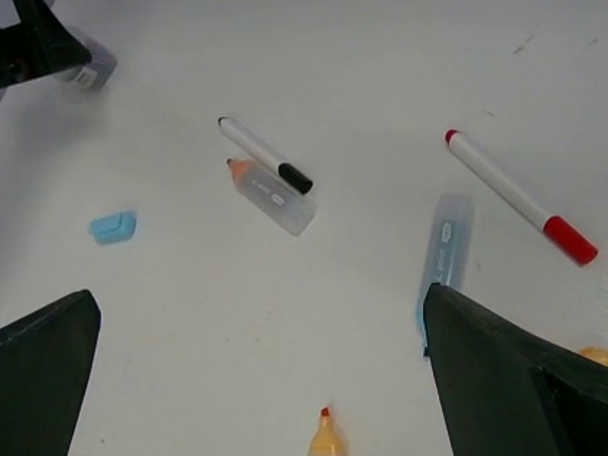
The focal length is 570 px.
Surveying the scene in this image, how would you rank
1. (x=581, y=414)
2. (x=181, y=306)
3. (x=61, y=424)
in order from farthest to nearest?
(x=181, y=306)
(x=61, y=424)
(x=581, y=414)

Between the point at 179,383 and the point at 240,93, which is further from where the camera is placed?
the point at 240,93

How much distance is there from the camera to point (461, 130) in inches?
15.39

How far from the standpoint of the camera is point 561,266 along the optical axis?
0.329 metres

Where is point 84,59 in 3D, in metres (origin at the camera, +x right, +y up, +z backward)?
(-0.220, 0.169, -0.561)

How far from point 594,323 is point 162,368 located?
0.997 ft

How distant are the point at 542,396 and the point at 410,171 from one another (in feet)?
1.061

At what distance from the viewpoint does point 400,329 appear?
361 mm

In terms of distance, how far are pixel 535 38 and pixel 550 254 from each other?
154 mm

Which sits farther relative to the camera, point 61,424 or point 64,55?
point 64,55

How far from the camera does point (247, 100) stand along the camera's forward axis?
1.655 ft

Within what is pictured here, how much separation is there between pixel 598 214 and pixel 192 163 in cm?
32.6

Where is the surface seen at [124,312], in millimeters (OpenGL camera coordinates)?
(-154, -73, -486)

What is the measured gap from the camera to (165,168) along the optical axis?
52.6cm

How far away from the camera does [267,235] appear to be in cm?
43.9

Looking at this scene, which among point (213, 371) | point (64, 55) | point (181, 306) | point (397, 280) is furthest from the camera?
point (64, 55)

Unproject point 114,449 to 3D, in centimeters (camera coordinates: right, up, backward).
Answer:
(-14.8, -17.3, -43.8)

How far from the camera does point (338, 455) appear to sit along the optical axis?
345mm

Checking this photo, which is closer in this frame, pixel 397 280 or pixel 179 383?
pixel 397 280

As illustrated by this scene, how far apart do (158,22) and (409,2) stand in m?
0.299

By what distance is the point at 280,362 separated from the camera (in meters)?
0.394

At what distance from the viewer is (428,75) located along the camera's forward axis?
42.0 cm

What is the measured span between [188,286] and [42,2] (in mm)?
297
